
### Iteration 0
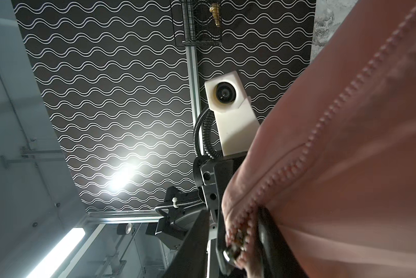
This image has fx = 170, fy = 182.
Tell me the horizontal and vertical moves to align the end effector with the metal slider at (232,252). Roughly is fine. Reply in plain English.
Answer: 0.00 m right and 0.01 m down.

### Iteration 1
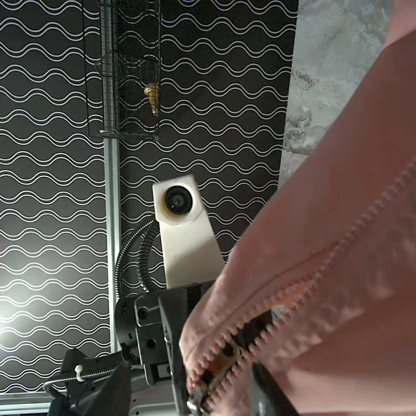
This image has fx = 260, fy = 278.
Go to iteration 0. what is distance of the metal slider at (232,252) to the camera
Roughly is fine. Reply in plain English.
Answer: The metal slider at (232,252) sits about 0.09 m away.
